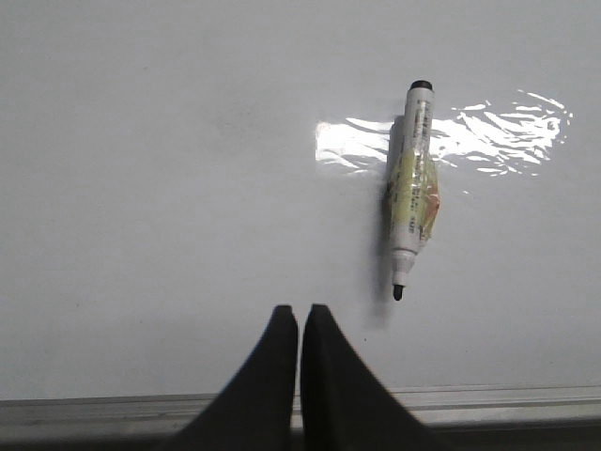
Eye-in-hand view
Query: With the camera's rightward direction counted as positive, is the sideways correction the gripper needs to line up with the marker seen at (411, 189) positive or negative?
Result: positive
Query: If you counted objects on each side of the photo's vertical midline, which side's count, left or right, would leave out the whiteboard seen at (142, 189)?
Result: right
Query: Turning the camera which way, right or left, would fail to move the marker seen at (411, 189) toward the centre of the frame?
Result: left
